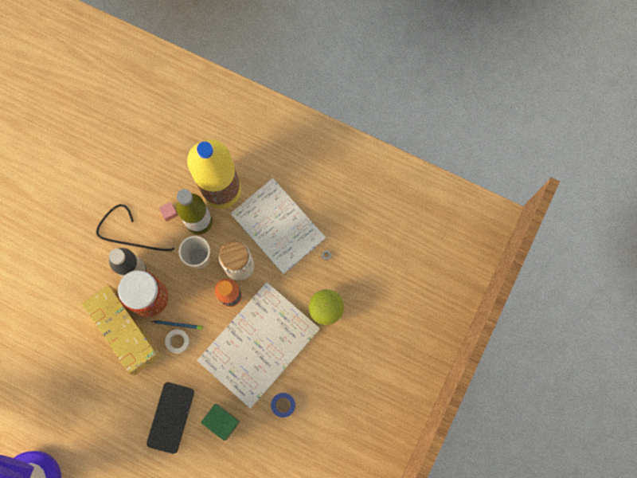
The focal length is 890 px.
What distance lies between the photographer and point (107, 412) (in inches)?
75.37

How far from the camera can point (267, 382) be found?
1.916 metres

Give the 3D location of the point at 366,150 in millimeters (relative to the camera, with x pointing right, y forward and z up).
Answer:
(110, 2032, 201)

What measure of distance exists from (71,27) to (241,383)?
0.924 metres

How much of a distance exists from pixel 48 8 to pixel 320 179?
2.506ft

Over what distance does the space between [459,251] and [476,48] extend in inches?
51.03

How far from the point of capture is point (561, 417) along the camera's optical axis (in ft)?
9.238

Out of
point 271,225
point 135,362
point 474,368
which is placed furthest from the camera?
point 271,225

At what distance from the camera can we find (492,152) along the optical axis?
2989 millimetres

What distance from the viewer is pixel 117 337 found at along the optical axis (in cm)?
187.5

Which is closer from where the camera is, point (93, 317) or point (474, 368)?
point (474, 368)

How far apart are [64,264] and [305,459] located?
0.681 metres

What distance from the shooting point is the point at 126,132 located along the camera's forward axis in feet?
6.691

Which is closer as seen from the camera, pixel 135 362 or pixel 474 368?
pixel 474 368

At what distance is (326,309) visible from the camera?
6.198 ft

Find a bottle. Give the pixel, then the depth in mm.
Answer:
(228, 292), 1848 mm

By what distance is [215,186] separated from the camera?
181.8 cm

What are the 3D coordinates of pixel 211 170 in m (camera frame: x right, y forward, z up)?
(-0.211, 1.752, 0.135)
